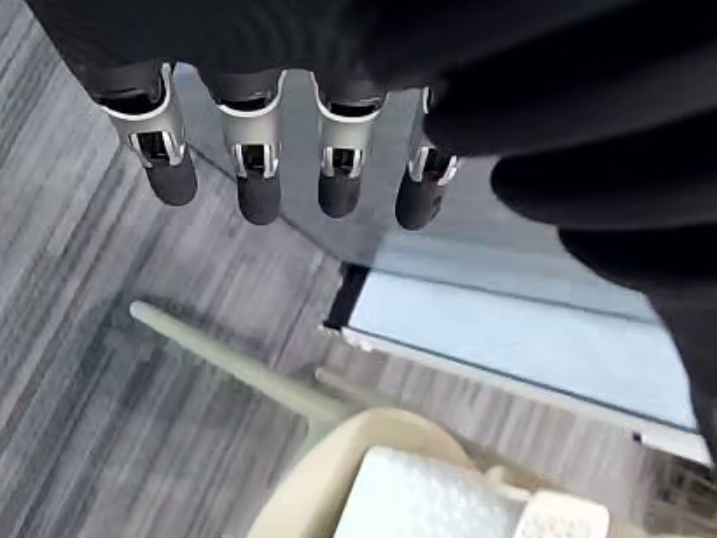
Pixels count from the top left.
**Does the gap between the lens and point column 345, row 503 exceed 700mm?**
No.

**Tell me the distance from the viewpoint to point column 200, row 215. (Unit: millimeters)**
809mm.

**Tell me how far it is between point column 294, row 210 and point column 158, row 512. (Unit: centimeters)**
54.3cm.

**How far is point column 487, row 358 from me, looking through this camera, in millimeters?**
839mm.

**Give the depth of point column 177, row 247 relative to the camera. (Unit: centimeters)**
79.1cm.

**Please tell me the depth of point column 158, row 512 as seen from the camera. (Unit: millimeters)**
856mm.

